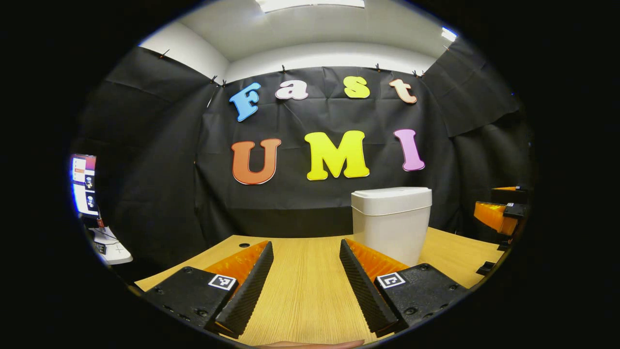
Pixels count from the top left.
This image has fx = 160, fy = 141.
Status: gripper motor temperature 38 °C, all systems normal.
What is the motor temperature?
38 °C
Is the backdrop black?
Yes, the backdrop is black.
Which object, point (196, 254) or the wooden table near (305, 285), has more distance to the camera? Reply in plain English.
Of the two, point (196, 254) and the wooden table near (305, 285), the farther is point (196, 254).
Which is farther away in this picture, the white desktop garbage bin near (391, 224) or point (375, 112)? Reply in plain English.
In this photo, of the white desktop garbage bin near (391, 224) and point (375, 112), the more distant one is point (375, 112).
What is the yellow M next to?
The yellow M is between the orange U and the purple I.
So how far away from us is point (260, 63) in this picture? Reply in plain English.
The distance between the lens and point (260, 63) is 907 millimetres.
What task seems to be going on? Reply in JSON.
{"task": "moving a gripper near a white bin"}
